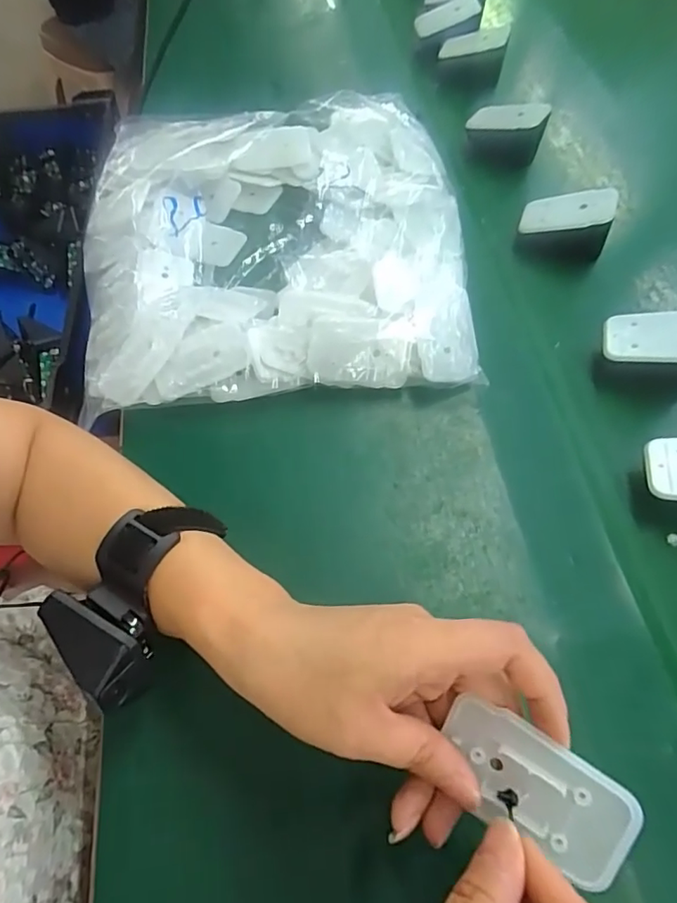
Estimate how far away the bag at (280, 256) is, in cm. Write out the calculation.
Edge pixels: (82, 256), (463, 256)
Actual size: about 31.3 cm
Apparent size = 463 - 82 = 381 px
Focal length: about 540 px
Distance = focal length * actual size / apparent size = 540 * 31.3 / 381 = 44.4 cm
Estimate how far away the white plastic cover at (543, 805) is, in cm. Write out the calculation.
Edge pixels: (441, 728), (628, 855)
Actual size: about 8.6 cm
Apparent size = sqrt((628 - 441)^2 + (855 - 728)^2) = 226 px
Distance = focal length * actual size / apparent size = 540 * 8.6 / 226 = 20.5 cm
